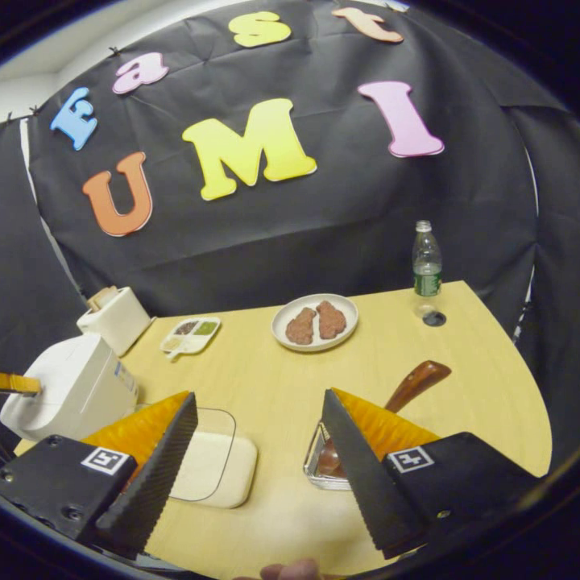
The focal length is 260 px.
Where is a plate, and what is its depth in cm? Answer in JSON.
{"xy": [285, 315], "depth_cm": 63.1}
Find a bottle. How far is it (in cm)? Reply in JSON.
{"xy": [425, 246], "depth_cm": 41.3}
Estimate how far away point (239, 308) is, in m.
0.848
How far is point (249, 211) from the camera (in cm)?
71.0
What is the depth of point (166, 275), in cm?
84.9
